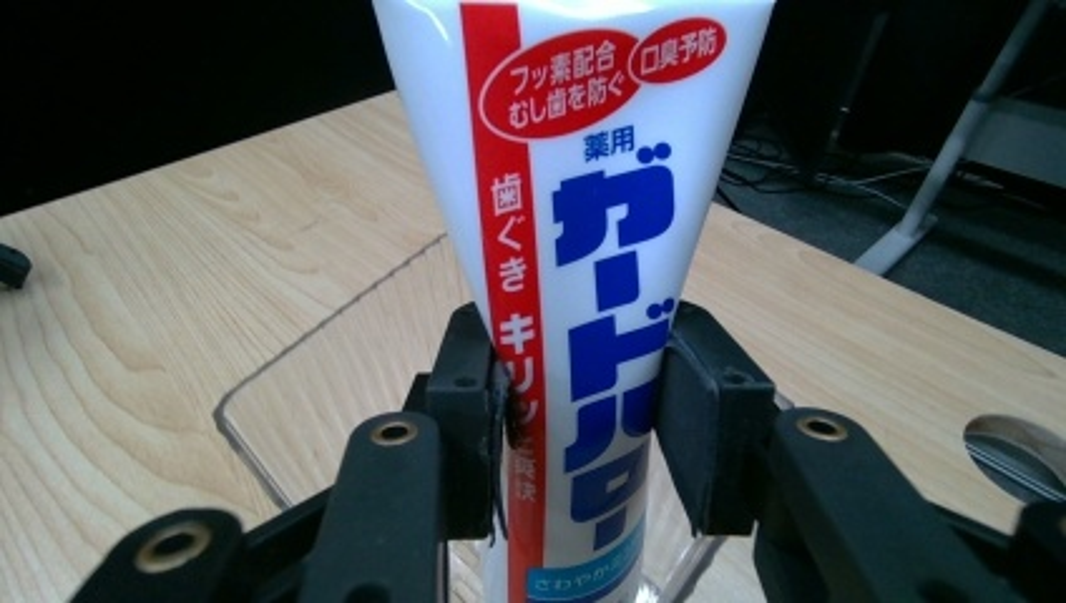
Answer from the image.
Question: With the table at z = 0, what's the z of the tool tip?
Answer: Approximately 133 millimeters

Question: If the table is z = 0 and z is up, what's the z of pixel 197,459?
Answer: Approximately 0 millimeters

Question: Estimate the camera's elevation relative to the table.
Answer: Approximately 215 millimeters

